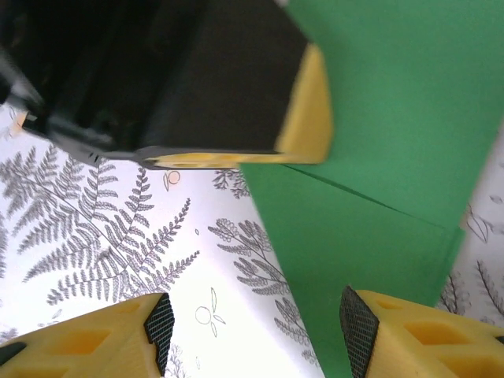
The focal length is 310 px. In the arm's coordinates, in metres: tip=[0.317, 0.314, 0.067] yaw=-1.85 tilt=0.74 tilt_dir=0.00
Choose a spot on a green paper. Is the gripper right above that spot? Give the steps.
Green paper: pixel (336, 239)
Spot straight below the gripper: (284, 293)
Offset right in the picture ≈ 0.025 m
Offset up in the picture ≈ 0.023 m
Picture right, in the arm's axes = (cos(yaw), sin(yaw)) = (cos(-1.85), sin(-1.85)) = (-0.276, -0.961)
Picture up, in the arm's axes = (-sin(yaw), cos(yaw)) = (0.961, -0.276)
Move = offset right · picture right + offset up · picture up = 0.025 · (-0.276, -0.961) + 0.023 · (0.961, -0.276) = (0.015, -0.030) m
New position = tip + move = (0.317, 0.314) + (0.015, -0.030) = (0.332, 0.284) m
Distance to move = √(0.015² + (-0.030)²) = 0.034 m
Lined up (within 0.02 m)? 0.034 ≥ 0.02, so no
